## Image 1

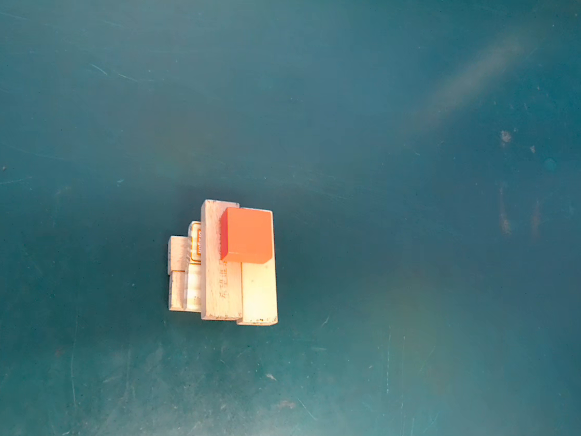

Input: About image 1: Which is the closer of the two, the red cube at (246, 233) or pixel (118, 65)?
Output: The red cube at (246, 233)
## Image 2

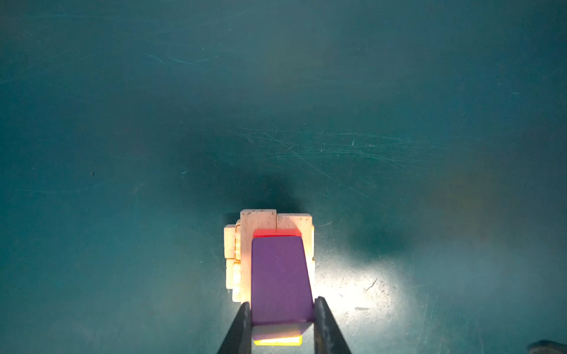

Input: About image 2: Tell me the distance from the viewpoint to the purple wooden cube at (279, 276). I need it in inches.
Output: Roughly 4.1 in
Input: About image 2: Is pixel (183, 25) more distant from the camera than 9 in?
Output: No
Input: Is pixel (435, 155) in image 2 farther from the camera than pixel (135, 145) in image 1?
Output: No
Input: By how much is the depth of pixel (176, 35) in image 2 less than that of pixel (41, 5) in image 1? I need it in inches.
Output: 3.8 in
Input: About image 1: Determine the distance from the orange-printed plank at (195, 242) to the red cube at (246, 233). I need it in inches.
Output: Roughly 1.6 in
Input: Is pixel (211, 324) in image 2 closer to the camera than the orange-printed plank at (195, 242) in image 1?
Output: Yes
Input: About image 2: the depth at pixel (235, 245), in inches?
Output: Roughly 6.1 in
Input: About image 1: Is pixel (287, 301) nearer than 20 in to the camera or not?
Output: Yes
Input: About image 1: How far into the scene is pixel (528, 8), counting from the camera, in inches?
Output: Roughly 23.0 in
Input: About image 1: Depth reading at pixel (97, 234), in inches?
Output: Roughly 8.9 in
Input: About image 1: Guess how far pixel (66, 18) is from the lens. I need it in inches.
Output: Roughly 10.6 in
